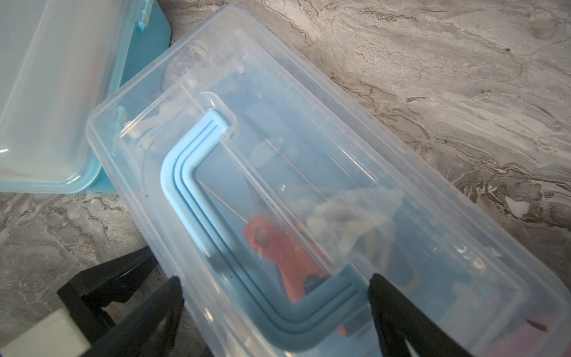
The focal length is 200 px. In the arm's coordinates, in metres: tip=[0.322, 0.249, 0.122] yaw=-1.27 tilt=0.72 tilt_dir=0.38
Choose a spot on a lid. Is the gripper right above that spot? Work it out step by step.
Lid: pixel (64, 40)
Spot straight below the gripper: (287, 258)
Offset right in the picture ≈ -0.190 m
Offset up in the picture ≈ 0.175 m
Picture right, in the arm's axes = (cos(yaw), sin(yaw)) = (cos(-1.27), sin(-1.27)) = (0.296, -0.955)
Picture up, in the arm's axes = (-sin(yaw), cos(yaw)) = (0.955, 0.296)
Move = offset right × picture right + offset up × picture up = -0.190 × (0.296, -0.955) + 0.175 × (0.955, 0.296) = (0.111, 0.233) m
Target = tip + move = (0.322, 0.249) + (0.111, 0.233) = (0.433, 0.482) m
Length of the move = √(0.111² + 0.233²) = 0.258 m
Lined up (within 0.02 m)? 0.258 ≥ 0.02, so no
